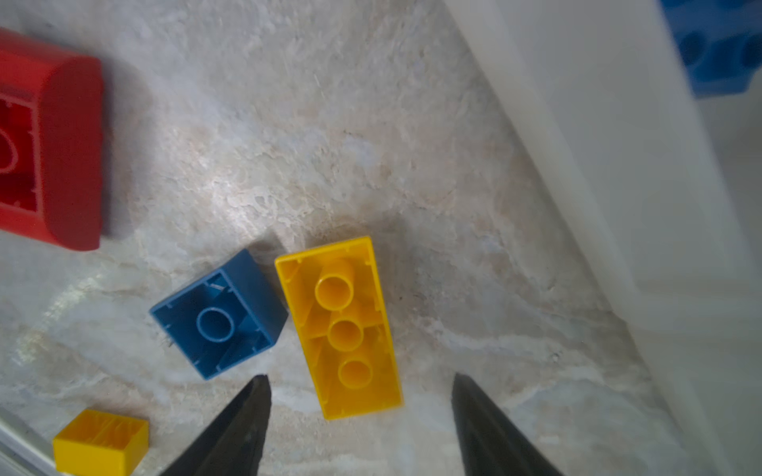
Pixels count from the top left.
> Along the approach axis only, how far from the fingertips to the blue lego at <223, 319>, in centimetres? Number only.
1.4
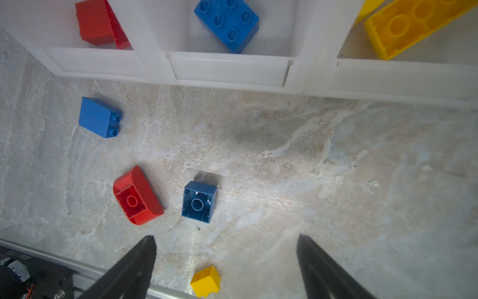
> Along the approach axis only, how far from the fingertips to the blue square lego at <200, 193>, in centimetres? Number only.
8.4
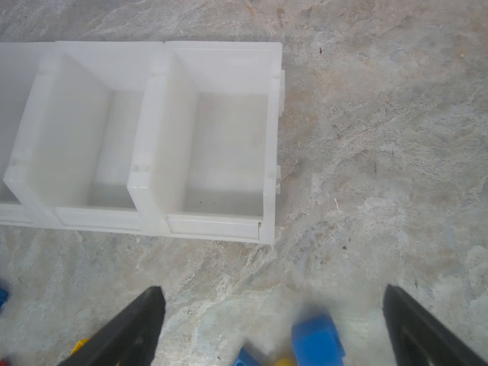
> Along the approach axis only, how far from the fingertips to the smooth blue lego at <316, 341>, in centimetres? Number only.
6.3
